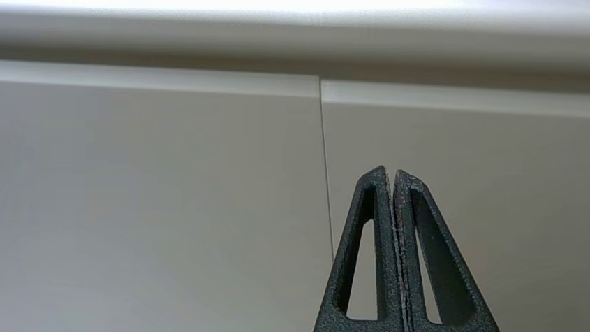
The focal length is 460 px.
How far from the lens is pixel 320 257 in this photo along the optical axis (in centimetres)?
40.0

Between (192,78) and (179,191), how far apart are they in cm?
10.8

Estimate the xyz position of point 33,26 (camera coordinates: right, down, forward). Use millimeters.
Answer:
(-161, -85, 311)

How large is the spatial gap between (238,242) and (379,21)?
233 millimetres

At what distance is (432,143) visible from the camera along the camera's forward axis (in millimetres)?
292

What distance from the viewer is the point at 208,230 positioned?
1.327ft

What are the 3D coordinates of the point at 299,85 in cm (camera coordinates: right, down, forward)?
(0.4, -5.0, 29.1)

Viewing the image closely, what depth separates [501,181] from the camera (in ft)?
0.982

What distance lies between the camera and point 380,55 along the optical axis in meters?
0.269

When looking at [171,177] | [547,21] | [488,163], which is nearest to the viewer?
[547,21]

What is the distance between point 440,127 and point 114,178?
258mm

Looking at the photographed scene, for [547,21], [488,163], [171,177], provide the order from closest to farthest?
[547,21]
[488,163]
[171,177]

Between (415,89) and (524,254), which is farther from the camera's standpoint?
(524,254)

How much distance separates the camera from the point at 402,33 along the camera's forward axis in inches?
10.06

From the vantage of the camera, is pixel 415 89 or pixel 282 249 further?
pixel 282 249

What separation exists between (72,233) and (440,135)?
0.351m

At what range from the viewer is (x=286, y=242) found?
1.297ft

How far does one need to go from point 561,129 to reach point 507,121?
3.4 centimetres

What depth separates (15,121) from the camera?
0.363 m

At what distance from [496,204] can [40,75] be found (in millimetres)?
328

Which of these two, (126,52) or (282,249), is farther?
(282,249)

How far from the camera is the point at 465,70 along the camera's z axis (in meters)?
0.264

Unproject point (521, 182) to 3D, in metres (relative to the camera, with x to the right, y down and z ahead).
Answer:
(0.156, 0.011, 0.295)
